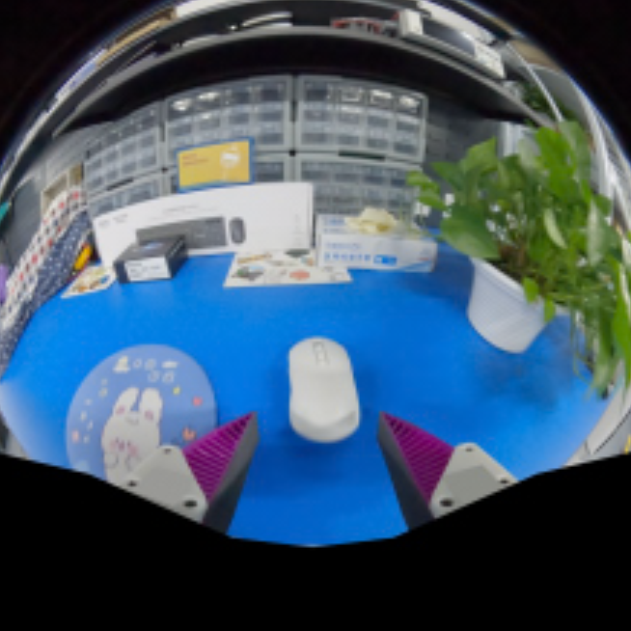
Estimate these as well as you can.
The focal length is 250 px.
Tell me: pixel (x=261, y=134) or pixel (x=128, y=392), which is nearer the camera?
pixel (x=128, y=392)
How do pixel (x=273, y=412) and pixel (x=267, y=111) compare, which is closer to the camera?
pixel (x=273, y=412)
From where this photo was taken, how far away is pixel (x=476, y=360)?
27.7 centimeters
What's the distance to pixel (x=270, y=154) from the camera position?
43.0 centimeters
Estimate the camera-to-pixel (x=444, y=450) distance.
9.2 centimeters
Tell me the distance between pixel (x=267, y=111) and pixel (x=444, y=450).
55.9 centimeters
